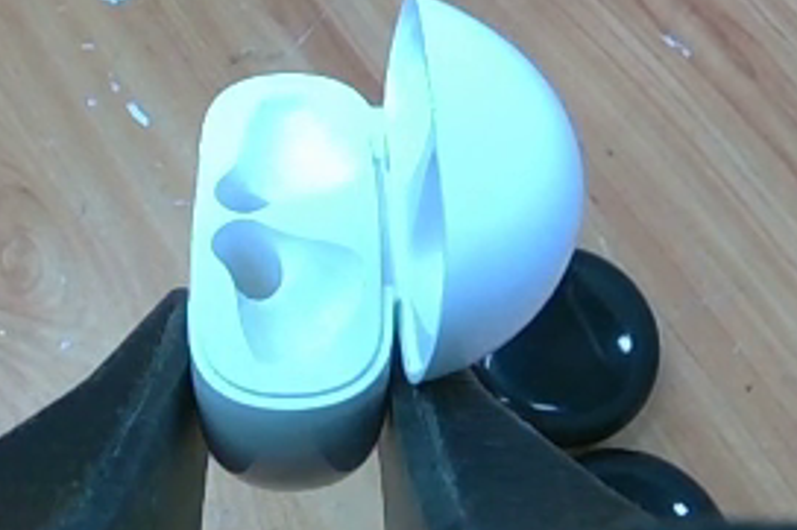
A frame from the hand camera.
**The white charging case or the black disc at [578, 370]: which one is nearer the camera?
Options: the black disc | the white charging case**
the white charging case

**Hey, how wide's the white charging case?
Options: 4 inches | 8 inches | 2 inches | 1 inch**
2 inches

